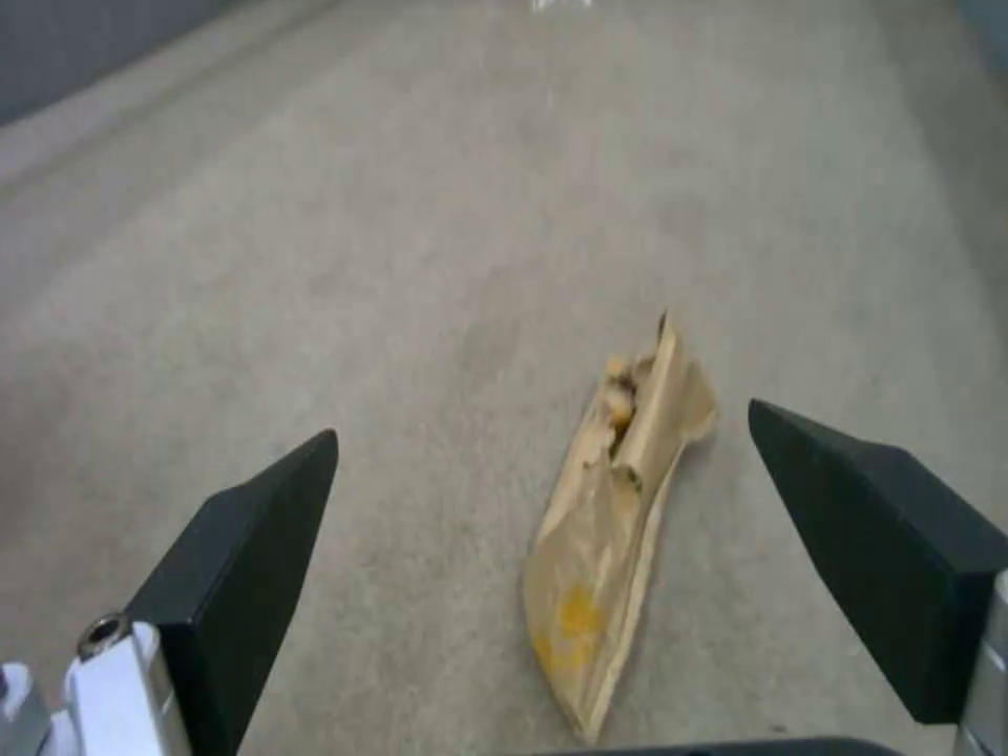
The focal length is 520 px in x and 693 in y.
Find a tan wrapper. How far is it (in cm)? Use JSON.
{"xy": [614, 525], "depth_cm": 25.1}
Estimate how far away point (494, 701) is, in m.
0.257
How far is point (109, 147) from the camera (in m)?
0.622
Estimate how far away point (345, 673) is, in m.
0.265
